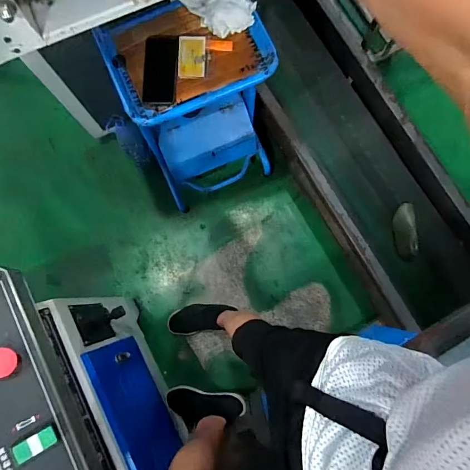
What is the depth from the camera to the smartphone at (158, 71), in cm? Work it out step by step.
Opposite edges: (163, 35), (158, 106)
Actual size across the line of sight ~ 16.2 cm
Size in pixels = sqrt((163 - 158)**2 + (106 - 35)**2) = 71 px
Focal length ~ 360 px
Depth = focal length * actual size / size in pixels = 360 * 16.2 / 71 = 82.1 cm
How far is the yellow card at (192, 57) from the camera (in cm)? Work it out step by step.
Opposite edges: (193, 36), (191, 79)
Actual size across the line of sight ~ 9.8 cm
Size in pixels = sqrt((193 - 191)**2 + (79 - 36)**2) = 43 px
Depth = focal length * actual size / size in pixels = 360 * 9.8 / 43 = 82.0 cm
